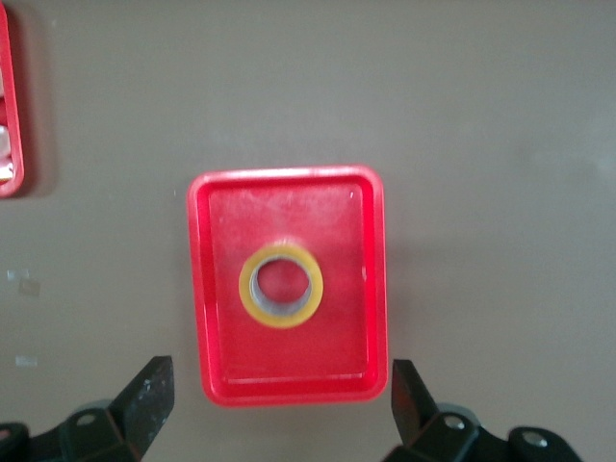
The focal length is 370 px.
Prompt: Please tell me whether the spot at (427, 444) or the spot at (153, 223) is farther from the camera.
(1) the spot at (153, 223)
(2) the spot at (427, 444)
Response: 1

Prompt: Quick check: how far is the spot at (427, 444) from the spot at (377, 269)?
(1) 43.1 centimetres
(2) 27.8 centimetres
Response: 1

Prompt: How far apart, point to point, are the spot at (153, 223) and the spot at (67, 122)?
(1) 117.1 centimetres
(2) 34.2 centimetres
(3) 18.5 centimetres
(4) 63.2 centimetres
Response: 3

